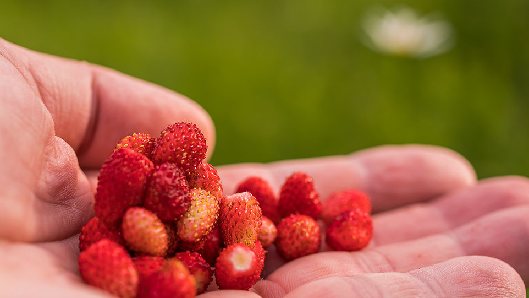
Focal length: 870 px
**Along its longest axis, how long is the red strawberry at (121, 183)? [centimeters]**
1.6 cm

**Please work out how wide the red strawberry at (121, 183) is. [centimeters]**
1.1 cm

**Report the depth value at the red strawberry at (121, 183).
(1) 8.5 cm
(2) 18.4 cm**
(2)

**Could you tell me how long the yellow-green strawberry at (198, 216) is in the real world?
(1) 4.5 cm
(2) 1.2 cm
(3) 2.3 cm
(4) 8.8 cm**
(2)

